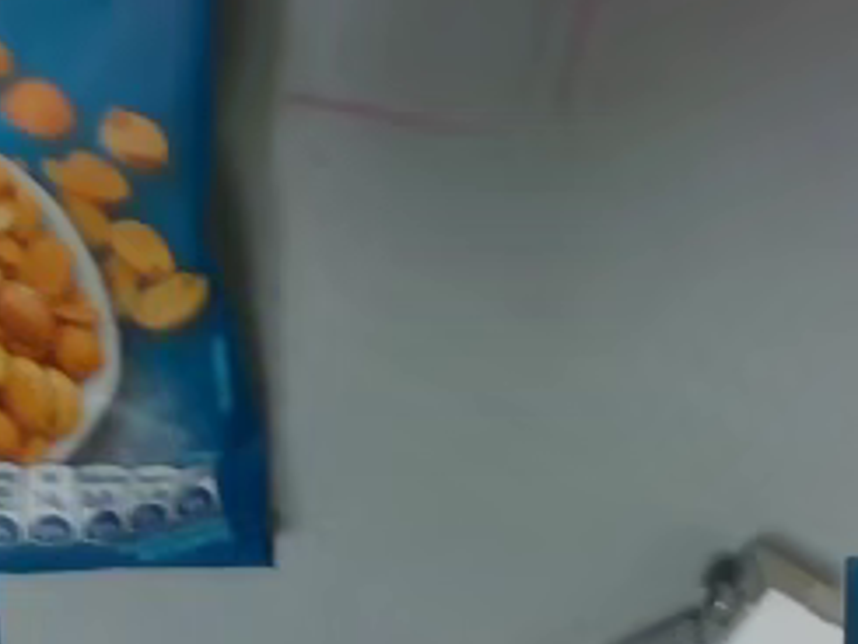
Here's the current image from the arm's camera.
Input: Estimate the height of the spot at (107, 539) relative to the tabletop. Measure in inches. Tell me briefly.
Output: The spot at (107, 539) is 1.2in above the tabletop.
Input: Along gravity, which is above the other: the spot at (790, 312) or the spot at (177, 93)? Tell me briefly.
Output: The one that's higher is the spot at (177, 93).
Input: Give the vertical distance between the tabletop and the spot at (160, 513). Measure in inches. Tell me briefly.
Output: Relative to the tabletop, the height of the spot at (160, 513) is 1.1in.
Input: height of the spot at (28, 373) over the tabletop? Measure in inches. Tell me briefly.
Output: Relative to the tabletop, the height of the spot at (28, 373) is 1.0in.
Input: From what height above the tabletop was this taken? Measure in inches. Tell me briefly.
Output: The lens's height over the tabletop is 15.1in.
